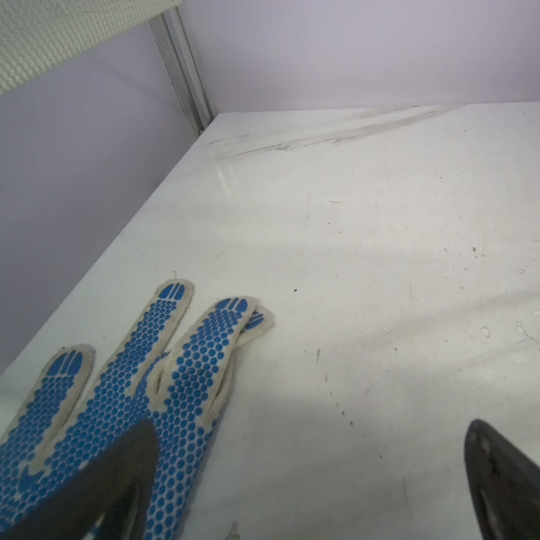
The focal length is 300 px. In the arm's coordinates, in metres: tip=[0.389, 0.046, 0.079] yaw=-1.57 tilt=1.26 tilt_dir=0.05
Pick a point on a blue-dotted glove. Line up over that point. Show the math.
Blue-dotted glove: at (170, 389)
Going straight down, the gripper lands at: (329, 489)
Offset right in the picture ~ -0.078 m
Offset up in the picture ~ 0.038 m
Picture right, in the arm's axes = (cos(yaw), sin(yaw)) = (cos(-1.57), sin(-1.57)) = (0.001, -1.000)
Picture up, in the arm's axes = (-sin(yaw), cos(yaw)) = (1.000, 0.001)
Move = offset right * picture right + offset up * picture up = -0.078 * (0.001, -1.000) + 0.038 * (1.000, 0.001) = (0.038, 0.078) m
Target = tip + move = (0.389, 0.046) + (0.038, 0.078) = (0.427, 0.124) m
Distance to move = sqrt(0.038**2 + 0.078**2) = 0.087 m
Lined up before the move (within 0.02 m)? 0.087 >= 0.02, so no
